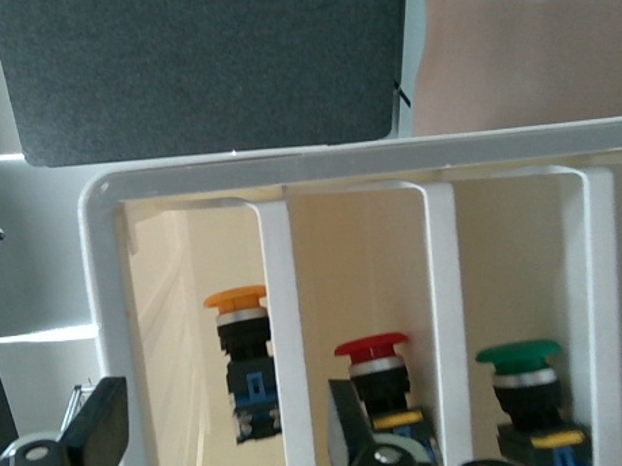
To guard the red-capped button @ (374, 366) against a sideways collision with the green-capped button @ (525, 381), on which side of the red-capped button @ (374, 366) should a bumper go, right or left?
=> right
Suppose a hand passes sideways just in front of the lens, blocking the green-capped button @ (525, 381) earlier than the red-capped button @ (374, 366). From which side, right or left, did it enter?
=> right
